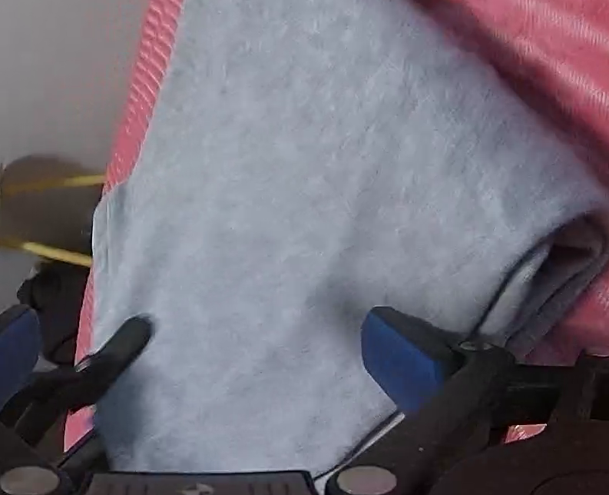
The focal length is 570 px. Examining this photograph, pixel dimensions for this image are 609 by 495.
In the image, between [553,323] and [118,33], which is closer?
[553,323]

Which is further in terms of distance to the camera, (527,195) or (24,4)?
(24,4)

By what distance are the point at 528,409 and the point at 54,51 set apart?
6.894ft

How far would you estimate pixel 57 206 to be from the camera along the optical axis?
218.9 cm

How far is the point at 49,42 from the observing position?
71.21 inches

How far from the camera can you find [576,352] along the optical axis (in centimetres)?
13.5

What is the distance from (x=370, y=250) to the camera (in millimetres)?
158

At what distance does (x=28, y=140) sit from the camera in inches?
79.22

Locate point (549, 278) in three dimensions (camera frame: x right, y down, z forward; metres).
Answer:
(0.055, 0.008, 0.120)

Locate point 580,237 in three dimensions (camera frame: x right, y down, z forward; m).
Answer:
(0.062, -0.001, 0.118)

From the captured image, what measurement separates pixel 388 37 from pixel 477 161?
0.06 metres

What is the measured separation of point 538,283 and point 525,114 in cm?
4.4

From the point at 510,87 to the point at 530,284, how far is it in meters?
0.07

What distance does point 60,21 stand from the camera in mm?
1771

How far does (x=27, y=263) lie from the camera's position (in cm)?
228.4

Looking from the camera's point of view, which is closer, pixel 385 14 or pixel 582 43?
pixel 582 43

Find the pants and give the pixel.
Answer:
(314, 119)

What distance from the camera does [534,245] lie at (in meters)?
0.11
